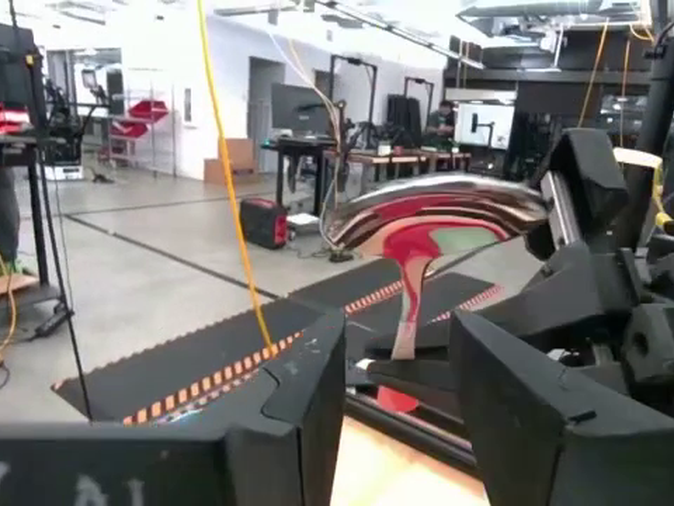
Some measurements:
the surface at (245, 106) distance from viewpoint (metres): 6.49
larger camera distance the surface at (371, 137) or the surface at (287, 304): surface at (371, 137)
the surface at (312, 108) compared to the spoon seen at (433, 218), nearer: spoon seen at (433, 218)
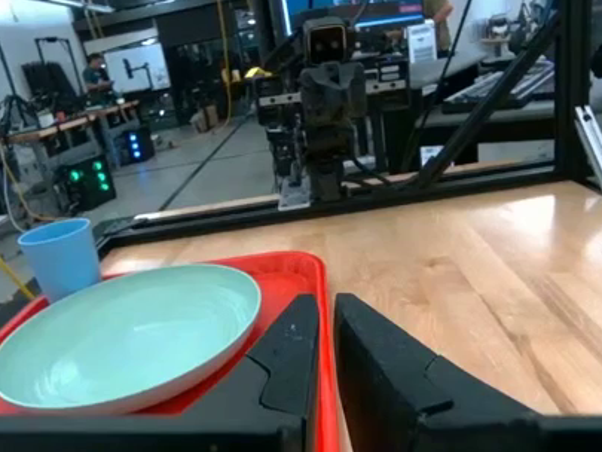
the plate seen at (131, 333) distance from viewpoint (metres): 0.48
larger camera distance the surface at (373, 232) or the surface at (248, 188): surface at (248, 188)
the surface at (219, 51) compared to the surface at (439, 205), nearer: surface at (439, 205)
